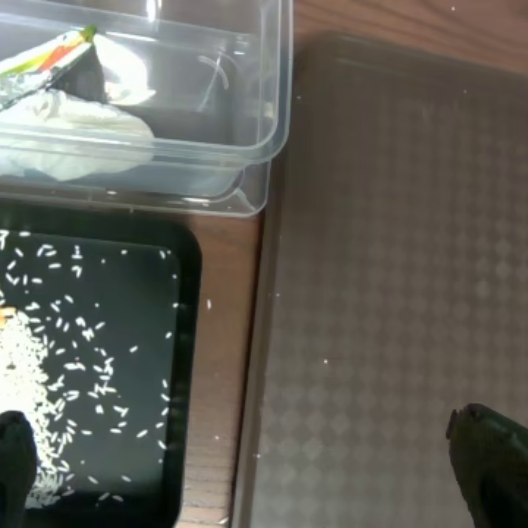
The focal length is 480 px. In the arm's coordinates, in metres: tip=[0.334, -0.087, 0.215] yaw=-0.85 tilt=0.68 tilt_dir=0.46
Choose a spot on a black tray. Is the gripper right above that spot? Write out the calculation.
Black tray: at (135, 288)
Going straight down, the gripper lands at: (165, 381)
Error right in the image ≈ -0.022 m
Error up in the image ≈ 0.059 m
Image right, in the arm's axes = (cos(yaw), sin(yaw)) = (cos(-0.85), sin(-0.85)) = (0.660, -0.751)
Image up, in the arm's axes = (-sin(yaw), cos(yaw)) = (0.751, 0.660)
Move = error right × image right + error up × image up = -0.022 × (0.660, -0.751) + 0.059 × (0.751, 0.660) = (0.030, 0.055) m
New position = tip + move = (0.334, -0.087) + (0.030, 0.055) = (0.364, -0.032) m
Length of the move = √(0.030² + 0.055²) = 0.063 m
Lined up (within 0.02 m)? 0.063 ≥ 0.02, so no
